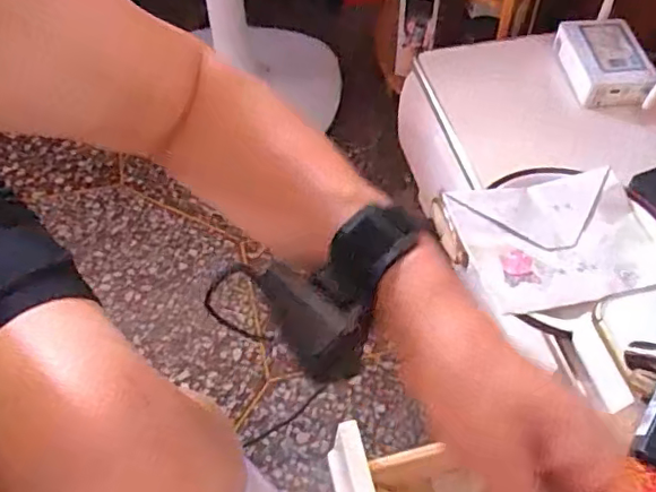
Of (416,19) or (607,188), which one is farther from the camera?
(416,19)

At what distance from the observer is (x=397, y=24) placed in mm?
1125

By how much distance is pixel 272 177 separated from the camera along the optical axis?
1.128ft

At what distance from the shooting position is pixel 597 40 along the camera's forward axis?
817 mm

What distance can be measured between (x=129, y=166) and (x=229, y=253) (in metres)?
0.261

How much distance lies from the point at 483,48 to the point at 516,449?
0.715m

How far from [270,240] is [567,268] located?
0.341 meters

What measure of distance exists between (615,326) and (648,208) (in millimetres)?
244

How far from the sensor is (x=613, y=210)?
24.89 inches

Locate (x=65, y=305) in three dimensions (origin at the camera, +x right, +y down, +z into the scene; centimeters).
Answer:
(-16.9, 3.9, 41.3)

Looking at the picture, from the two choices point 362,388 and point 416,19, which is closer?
point 362,388

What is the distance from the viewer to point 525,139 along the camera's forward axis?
33.31 inches

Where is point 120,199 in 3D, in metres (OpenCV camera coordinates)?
(-0.356, -0.080, 1.099)

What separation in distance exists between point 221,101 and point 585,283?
396 millimetres

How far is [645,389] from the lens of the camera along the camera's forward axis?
0.378 metres

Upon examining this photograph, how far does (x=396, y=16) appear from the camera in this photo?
3.648 ft

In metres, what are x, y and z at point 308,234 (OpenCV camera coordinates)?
(-0.011, -0.006, 0.347)

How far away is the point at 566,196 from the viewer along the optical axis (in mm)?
645

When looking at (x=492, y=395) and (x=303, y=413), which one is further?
(x=303, y=413)

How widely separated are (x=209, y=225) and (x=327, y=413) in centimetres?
38.1

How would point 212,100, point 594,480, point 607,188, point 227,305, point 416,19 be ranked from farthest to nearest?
point 416,19
point 227,305
point 607,188
point 212,100
point 594,480

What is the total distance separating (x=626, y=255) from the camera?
59.8 centimetres

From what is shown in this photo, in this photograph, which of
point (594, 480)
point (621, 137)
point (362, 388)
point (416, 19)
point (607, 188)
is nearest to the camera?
point (594, 480)
